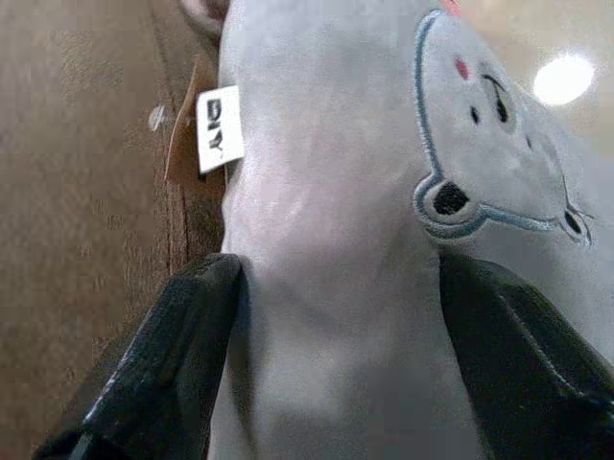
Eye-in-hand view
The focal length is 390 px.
Give me the range from the camera to point (319,424). (in centimeters)
=> 8.9
Point (347,102) is how far from the camera in centimeters?
=> 10.1
please estimate depth for point (372,284)
(in centimeters)
=> 9.4
How far off is point (406,295) from whoever took this picture in centimeters?
=> 9.5
What distance separates point (327,434) from point (372,284) in centimeters?
=> 3.6
How far off is point (327,434) from whoever took this picture in centimeters?
=> 8.9
How far does the camera sit from point (263,439) in centimeters?
=> 9.3
For this image, determine the depth of point (386,266). (in centimeters)
=> 9.4
